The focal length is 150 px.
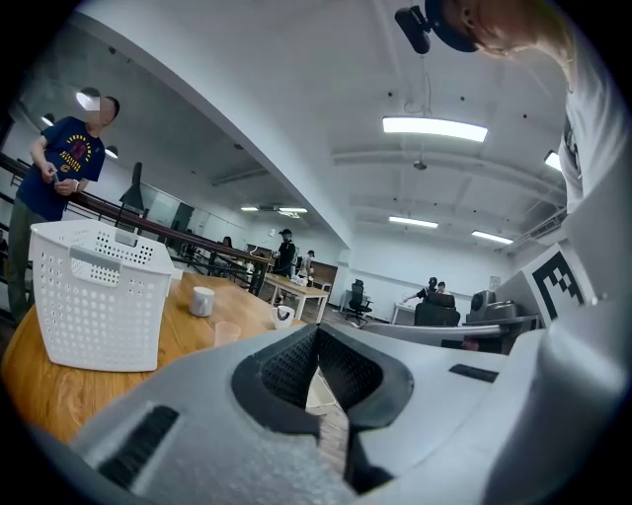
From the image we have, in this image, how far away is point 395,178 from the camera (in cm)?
291.8

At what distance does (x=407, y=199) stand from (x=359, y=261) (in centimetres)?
247.1

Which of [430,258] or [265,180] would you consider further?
[265,180]

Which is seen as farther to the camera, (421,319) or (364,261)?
(364,261)

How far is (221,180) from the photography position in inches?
194.26

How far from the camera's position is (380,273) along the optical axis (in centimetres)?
457.7

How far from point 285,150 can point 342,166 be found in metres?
1.714

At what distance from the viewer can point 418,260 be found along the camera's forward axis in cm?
415.8

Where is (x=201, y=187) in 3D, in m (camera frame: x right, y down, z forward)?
(-4.631, -2.625, 4.971)

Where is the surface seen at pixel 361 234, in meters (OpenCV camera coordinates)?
(1.685, -0.622, 5.156)

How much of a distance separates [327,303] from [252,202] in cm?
530.3

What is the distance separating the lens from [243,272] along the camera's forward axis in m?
1.701

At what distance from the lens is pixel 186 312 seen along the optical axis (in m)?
0.409

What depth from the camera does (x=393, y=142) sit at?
2.154m

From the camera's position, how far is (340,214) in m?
3.872

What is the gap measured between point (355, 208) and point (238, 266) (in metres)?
3.768

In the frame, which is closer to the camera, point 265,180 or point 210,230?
point 265,180
